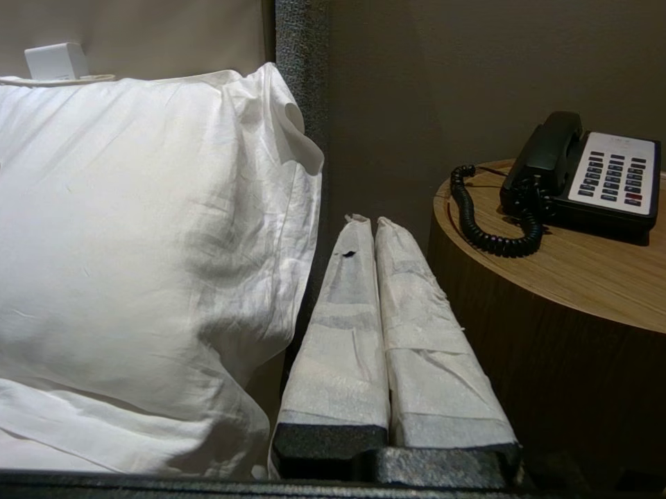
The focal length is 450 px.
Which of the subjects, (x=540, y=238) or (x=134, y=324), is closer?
(x=134, y=324)

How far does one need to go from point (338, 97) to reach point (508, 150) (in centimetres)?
29.7

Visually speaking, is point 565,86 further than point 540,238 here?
Yes

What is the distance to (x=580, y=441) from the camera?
403 mm

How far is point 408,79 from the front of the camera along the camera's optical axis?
2.323 ft

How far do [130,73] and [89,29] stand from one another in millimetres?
67

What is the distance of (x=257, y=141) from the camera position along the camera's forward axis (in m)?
0.483

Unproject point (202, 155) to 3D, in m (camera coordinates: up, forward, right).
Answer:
(0.084, 0.403, -0.117)

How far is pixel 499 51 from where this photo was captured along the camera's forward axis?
26.66 inches

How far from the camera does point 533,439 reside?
429mm

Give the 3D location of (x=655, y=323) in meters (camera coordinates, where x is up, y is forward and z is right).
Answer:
(-0.057, 0.344, 0.248)

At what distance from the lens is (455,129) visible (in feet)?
2.439

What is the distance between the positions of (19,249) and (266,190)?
22.9 centimetres

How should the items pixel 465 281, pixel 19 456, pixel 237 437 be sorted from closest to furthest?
pixel 19 456
pixel 237 437
pixel 465 281

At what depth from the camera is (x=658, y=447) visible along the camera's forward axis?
382mm

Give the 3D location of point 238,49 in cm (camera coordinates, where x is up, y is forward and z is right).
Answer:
(24.3, 54.7, -11.4)

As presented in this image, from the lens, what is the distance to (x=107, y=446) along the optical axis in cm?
26.3

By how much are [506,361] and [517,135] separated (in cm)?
45.6

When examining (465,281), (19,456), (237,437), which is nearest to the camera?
(19,456)

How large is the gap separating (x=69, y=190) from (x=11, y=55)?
363 mm

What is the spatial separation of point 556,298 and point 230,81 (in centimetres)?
42.0

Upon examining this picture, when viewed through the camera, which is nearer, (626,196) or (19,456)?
(19,456)

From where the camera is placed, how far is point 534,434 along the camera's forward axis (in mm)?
427
